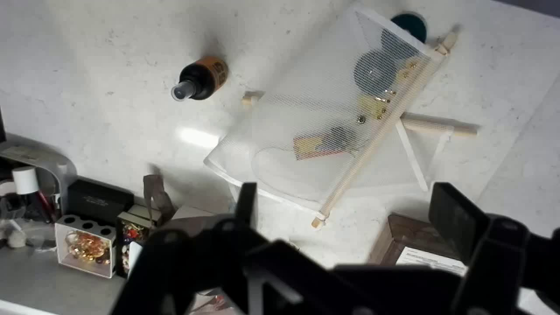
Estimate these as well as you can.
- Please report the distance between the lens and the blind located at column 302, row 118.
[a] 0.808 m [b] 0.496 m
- b
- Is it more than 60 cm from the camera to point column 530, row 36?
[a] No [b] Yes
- a
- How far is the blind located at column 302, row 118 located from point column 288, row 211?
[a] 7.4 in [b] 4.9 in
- a
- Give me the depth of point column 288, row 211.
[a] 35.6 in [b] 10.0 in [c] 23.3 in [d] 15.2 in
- c
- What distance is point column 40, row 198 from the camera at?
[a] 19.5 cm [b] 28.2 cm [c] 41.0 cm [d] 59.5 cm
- d
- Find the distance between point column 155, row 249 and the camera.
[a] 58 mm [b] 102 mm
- b
